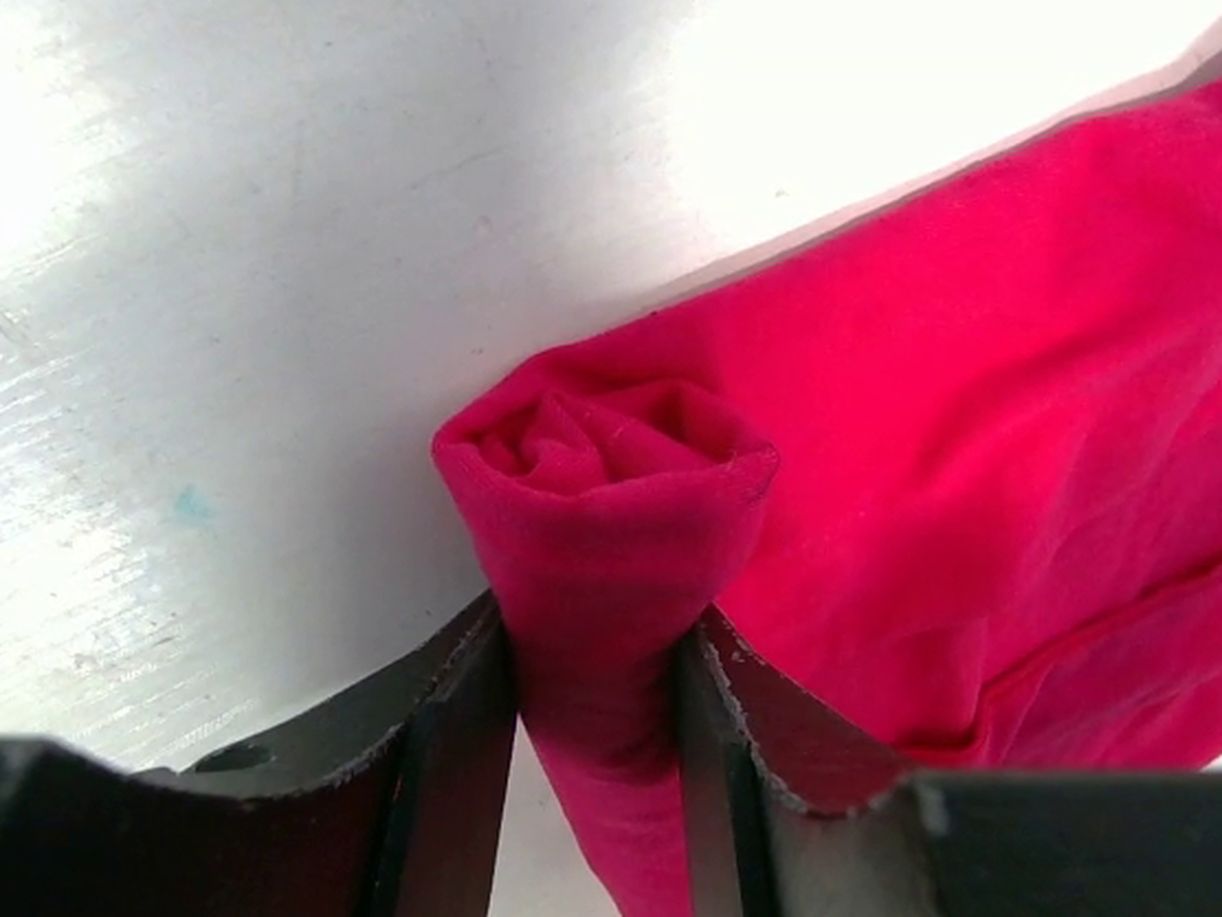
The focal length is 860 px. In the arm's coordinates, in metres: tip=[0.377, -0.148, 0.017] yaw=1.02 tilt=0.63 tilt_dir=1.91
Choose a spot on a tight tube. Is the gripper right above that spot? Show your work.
Tight tube: pixel (607, 484)
Where the gripper would land: (593, 602)
Gap right in the image ~ 0.000 m
Gap up in the image ~ 0.026 m
Image right, in the arm's axes = (cos(yaw), sin(yaw)) = (cos(1.02), sin(1.02)) = (0.523, 0.852)
Image up, in the arm's axes = (-sin(yaw), cos(yaw)) = (-0.852, 0.523)
Move = gap right * image right + gap up * image up = 0.000 * (0.523, 0.852) + 0.026 * (-0.852, 0.523) = (-0.022, 0.014) m
New position = tip + move = (0.377, -0.148) + (-0.022, 0.014) = (0.355, -0.134) m
Length of the move = sqrt((-0.022)**2 + 0.014**2) = 0.026 m
Lined up (within 0.02 m)? 0.026 >= 0.02, so no
